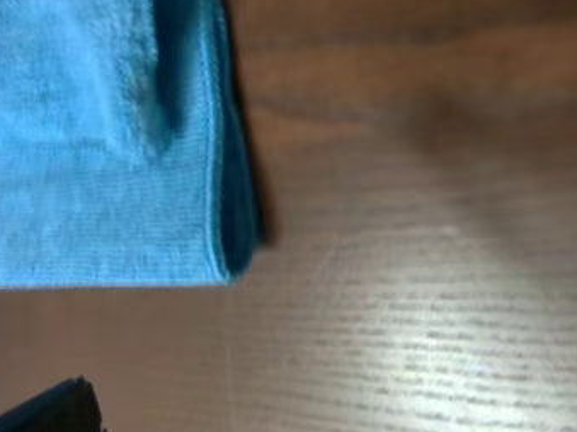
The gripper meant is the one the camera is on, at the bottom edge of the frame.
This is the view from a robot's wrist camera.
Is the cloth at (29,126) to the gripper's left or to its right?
left
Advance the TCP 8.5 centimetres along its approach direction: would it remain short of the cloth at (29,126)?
yes
